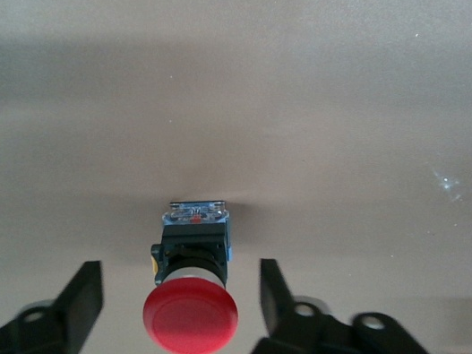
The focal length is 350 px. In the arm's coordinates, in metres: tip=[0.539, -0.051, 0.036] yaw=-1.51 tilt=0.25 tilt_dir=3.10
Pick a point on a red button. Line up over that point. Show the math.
Red button: at (191, 317)
Going straight down, the gripper lands at: (181, 274)
Offset right in the picture ≈ 0.006 m
Offset up in the picture ≈ 0.001 m
Picture right, in the arm's axes = (cos(yaw), sin(yaw)) = (cos(-1.51), sin(-1.51)) = (0.061, -0.998)
Picture up, in the arm's axes = (-sin(yaw), cos(yaw)) = (0.998, 0.061)
Move = offset right × picture right + offset up × picture up = 0.006 × (0.061, -0.998) + 0.001 × (0.998, 0.061) = (0.001, -0.006) m
Target = tip + move = (0.539, -0.051) + (0.001, -0.006) = (0.540, -0.057) m
Distance to move = √(0.001² + (-0.006)²) = 0.006 m
Already lined up (within 0.02 m)? 0.006 < 0.02, so yes
